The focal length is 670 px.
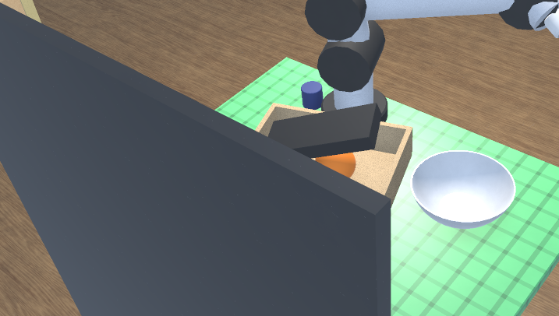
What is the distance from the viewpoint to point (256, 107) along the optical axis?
154.1 centimetres

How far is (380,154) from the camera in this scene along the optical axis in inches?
54.08

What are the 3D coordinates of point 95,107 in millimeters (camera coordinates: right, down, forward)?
(-202, -55, 737)

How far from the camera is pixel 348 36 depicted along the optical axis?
1271 mm

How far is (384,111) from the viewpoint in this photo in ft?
4.681

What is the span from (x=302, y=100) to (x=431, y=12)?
1.243 feet

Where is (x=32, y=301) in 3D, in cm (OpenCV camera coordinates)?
(-78.4, 45.6, 213.7)

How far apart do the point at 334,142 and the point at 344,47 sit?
0.632 feet

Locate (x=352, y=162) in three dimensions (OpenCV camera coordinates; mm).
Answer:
(140, 8, 1287)

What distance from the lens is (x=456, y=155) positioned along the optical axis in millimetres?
1272

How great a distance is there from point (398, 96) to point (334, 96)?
52.14 inches

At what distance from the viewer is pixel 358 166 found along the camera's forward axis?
53.36 inches

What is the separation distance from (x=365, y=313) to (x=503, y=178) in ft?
2.389

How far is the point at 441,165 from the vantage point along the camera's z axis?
127.8 cm

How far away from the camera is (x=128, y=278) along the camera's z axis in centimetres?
105.1

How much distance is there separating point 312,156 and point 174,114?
68.7cm

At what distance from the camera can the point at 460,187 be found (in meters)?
1.276
